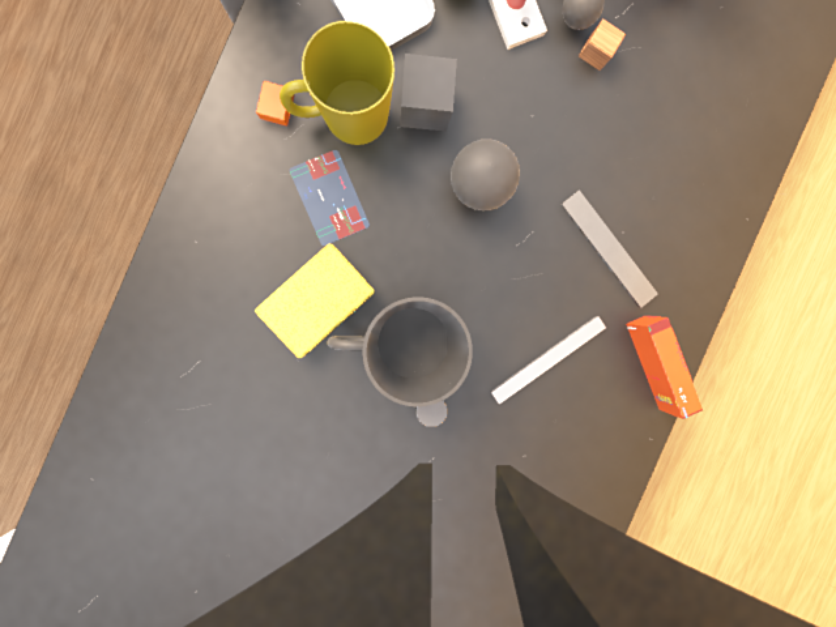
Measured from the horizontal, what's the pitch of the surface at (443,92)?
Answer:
0 degrees
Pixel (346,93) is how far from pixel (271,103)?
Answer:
76 mm
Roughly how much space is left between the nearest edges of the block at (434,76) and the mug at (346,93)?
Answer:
9 mm
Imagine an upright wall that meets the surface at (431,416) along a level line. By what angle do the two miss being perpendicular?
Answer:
0 degrees
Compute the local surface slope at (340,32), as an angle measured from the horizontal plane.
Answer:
88 degrees
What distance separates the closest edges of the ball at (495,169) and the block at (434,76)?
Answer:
31 mm
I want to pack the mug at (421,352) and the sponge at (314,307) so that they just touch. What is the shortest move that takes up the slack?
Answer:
9 mm
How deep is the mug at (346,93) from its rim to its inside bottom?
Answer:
85 mm
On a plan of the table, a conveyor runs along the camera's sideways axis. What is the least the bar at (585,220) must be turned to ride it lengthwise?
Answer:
51 degrees
